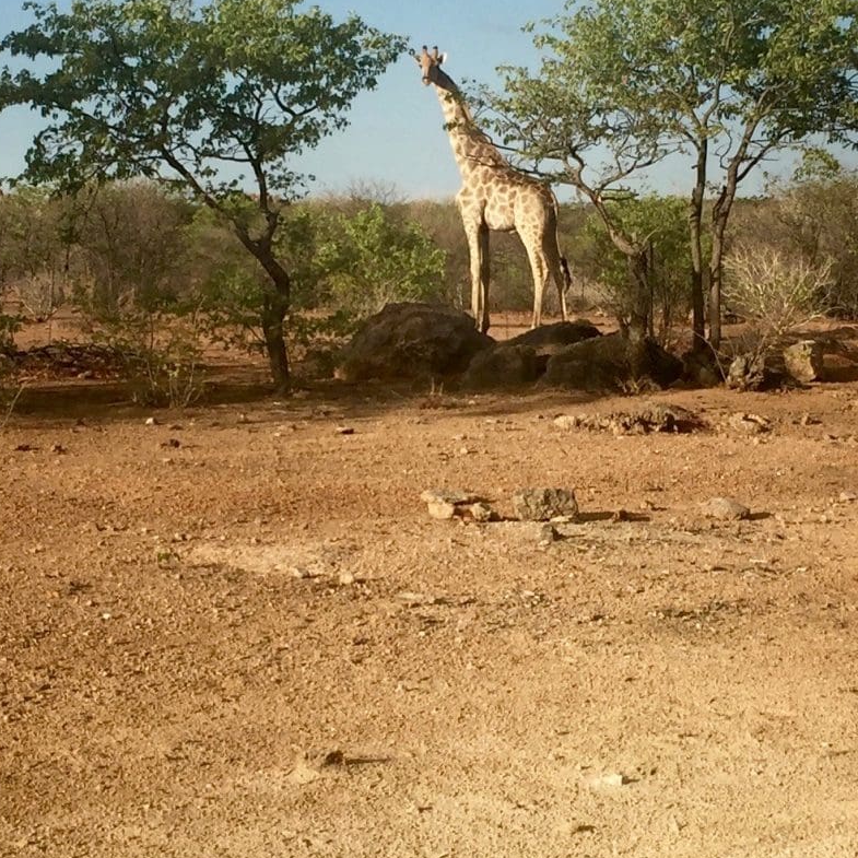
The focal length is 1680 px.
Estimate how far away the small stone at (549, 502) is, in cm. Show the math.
Opposite edges: (512, 503), (578, 504)
True size: about 36.2 cm
Size in the image = sqrt((578 - 512)^2 + (504 - 503)^2) = 66 px
Distance from the camera = focal length * true size / size in the image = 1680 * 36.2 / 66 = 921.5 cm
